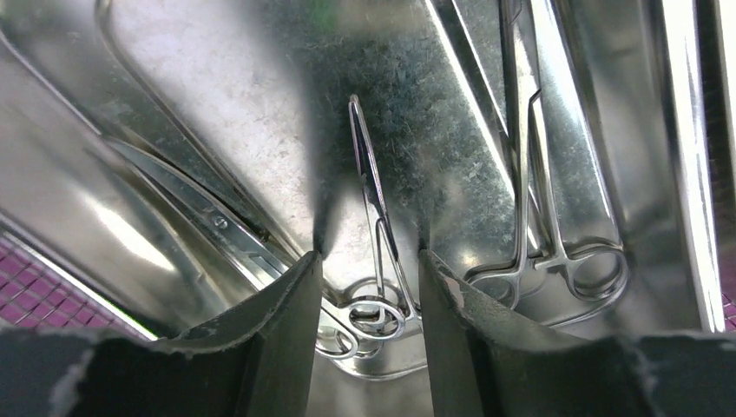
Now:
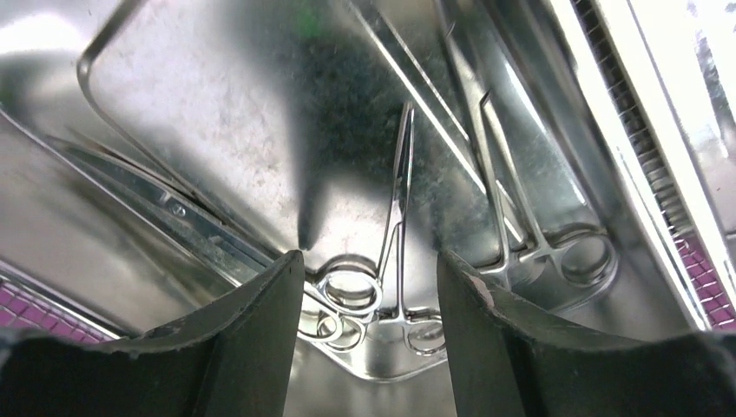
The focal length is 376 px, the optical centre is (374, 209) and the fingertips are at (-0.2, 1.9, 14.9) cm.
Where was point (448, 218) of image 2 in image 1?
[471, 216]
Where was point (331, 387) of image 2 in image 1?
[320, 383]
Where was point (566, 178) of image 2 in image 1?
[595, 189]
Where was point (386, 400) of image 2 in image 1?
[376, 398]
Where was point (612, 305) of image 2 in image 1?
[618, 319]
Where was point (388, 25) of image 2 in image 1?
[451, 2]
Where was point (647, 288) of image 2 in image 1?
[656, 305]
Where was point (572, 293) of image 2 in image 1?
[579, 305]
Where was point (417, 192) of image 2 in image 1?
[446, 184]
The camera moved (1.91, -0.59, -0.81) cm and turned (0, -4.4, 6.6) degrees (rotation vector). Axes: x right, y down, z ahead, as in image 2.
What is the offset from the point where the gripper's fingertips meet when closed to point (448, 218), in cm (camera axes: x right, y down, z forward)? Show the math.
Same point in image 1: (471, 216)
Lens distortion: small
With the camera's turn undone = (471, 216) rotated by (0, 4.4, -6.6) degrees = (503, 203)
Disparity in x = 503 - 448 = 55 px
Pixels from centre = 503 - 374 = 129 px
Depth = (focal length * move right - pixels from centre * move ahead) / disparity = (376 * 1.91 - 129 * (-0.81)) / 55 = (718.16 - (-104.49)) / 55 = 822.65 / 55 = 15.0 cm
Right of the camera = (x - centre x) * depth / focal length = (448 - 374) * 15.0 / 376 = 3.0 cm
Down from the camera = (y - centre y) * depth / focal length = (218 - 209) * 15.0 / 376 = 0.4 cm
Offset = (right, down, depth) - fingertips = (3.0, 0.4, 15.0) - (-0.2, 1.9, 14.9) = (3.2, -1.5, 0.1) cm
Would closing now pinch that exact spot? maybe
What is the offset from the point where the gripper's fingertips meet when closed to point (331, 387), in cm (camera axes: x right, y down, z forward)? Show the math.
Same point in image 1: (320, 383)
Lens distortion: small
With the camera's turn undone = (320, 383) rotated by (0, 4.4, -6.6) degrees = (369, 385)
Disparity in x = 369 - 331 = 38 px
Pixels from centre = 369 - 374 = -5 px
Depth = (focal length * move right - pixels from centre * move ahead) / disparity = (376 * 1.91 - (-5) * (-0.81)) / 38 = (718.16 - 4.05) / 38 = 714.11 / 38 = 18.8 cm
Right of the camera = (x - centre x) * depth / focal length = (331 - 374) * 18.8 / 376 = -2.1 cm
Down from the camera = (y - centre y) * depth / focal length = (387 - 209) * 18.8 / 376 = 8.9 cm
Offset = (right, down, depth) - fingertips = (-2.1, 8.9, 18.8) - (-0.2, 1.9, 14.9) = (-1.9, 7.0, 3.9) cm
Would closing now pinch that exact spot? no
